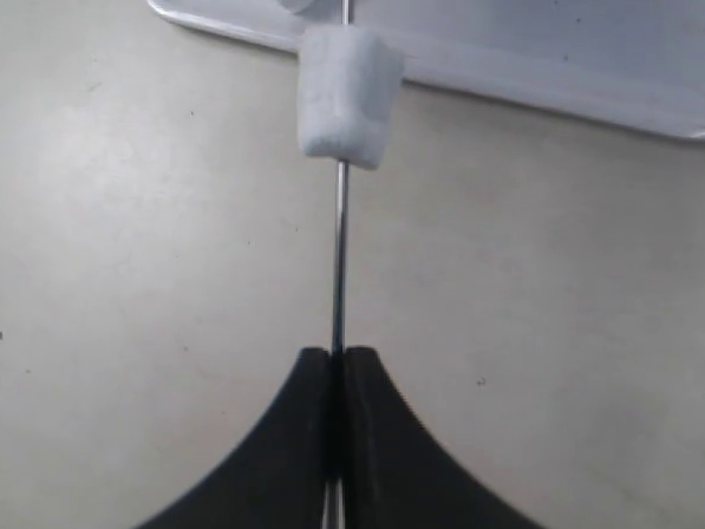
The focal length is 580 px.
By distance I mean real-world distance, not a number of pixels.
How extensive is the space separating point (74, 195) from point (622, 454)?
239 mm

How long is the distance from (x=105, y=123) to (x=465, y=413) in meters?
0.20

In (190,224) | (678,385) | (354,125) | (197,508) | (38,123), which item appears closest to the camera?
(197,508)

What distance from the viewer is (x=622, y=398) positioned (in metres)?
0.19

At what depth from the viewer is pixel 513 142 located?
20.8 cm

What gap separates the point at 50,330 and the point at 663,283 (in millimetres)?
242

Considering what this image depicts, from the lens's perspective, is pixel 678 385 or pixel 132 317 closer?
pixel 678 385

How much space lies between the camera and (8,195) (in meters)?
0.27

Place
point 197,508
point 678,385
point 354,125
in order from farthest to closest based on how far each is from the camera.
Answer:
point 678,385 > point 354,125 > point 197,508

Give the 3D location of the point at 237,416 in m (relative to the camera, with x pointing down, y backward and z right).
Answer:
(0.058, -0.228, -0.044)

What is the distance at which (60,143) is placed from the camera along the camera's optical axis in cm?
26.6

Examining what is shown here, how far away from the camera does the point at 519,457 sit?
198 mm

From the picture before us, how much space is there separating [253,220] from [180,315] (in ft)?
0.16

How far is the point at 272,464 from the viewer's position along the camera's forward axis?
0.250ft

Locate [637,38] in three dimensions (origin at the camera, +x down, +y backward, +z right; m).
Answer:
(-0.077, -0.198, 0.097)

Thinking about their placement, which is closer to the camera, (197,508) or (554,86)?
(197,508)

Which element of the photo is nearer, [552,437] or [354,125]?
[354,125]

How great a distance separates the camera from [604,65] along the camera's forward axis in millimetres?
200

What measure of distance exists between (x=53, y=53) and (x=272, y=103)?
12.0cm

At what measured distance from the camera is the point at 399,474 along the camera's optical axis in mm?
75

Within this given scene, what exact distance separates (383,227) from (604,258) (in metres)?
0.08

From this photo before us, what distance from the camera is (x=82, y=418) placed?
24.8cm

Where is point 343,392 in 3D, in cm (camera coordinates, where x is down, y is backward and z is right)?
(2.2, -10.3, -0.2)
